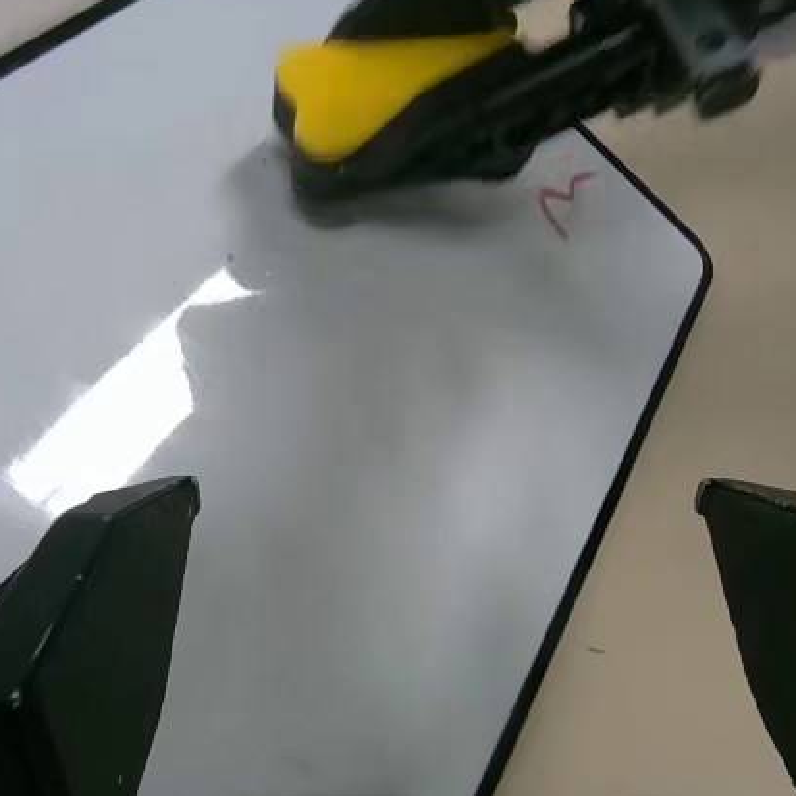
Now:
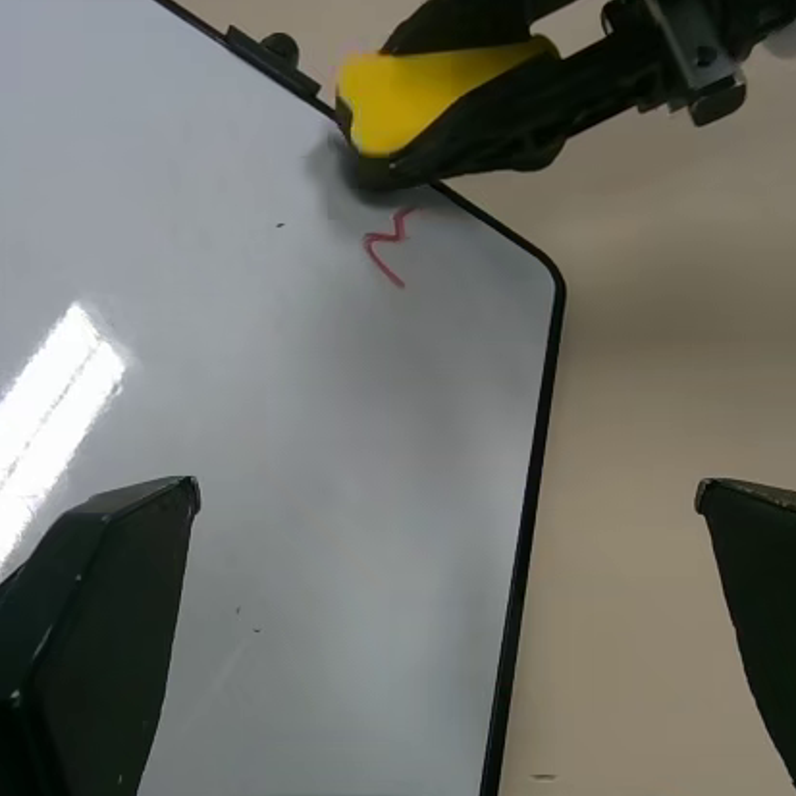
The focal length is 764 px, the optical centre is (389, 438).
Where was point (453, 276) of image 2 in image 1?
[610, 237]
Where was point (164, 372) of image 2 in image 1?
[353, 255]
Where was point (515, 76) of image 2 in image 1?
moved
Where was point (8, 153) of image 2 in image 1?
[266, 56]
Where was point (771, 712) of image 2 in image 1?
on the gripper
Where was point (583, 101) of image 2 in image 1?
moved
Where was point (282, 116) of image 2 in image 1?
hidden
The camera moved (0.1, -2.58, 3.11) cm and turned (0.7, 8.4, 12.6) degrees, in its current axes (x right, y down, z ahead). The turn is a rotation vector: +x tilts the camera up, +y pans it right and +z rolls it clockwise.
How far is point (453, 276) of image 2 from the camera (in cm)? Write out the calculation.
Match in image 1: (610, 237)
Lens distortion: small
With the camera's turn undone = (610, 237) rotated by (-0.7, -8.4, -12.6) degrees = (447, 222)
Shift in y = 222 - 276 = -54 px
Pixels from centre = 222 - 438 = -216 px
Depth = (focal length * move down - pixels from centre * move ahead) / shift = (764 * (-2.58) - (-216) * 3.11) / (-54) = (-1971.12 - (-671.76)) / (-54) = -1299.36 / (-54) = 24.1 cm
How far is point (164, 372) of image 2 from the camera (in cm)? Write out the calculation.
Match in image 1: (353, 255)
Lens distortion: small
With the camera's turn undone = (353, 255) rotated by (-0.7, -8.4, -12.6) degrees = (201, 286)
Shift in y = 286 - 372 = -86 px
Pixels from centre = 286 - 438 = -152 px
Depth = (focal length * move down - pixels from centre * move ahead) / shift = (764 * (-2.58) - (-152) * 3.11) / (-86) = (-1971.12 - (-472.72)) / (-86) = -1498.4 / (-86) = 17.4 cm
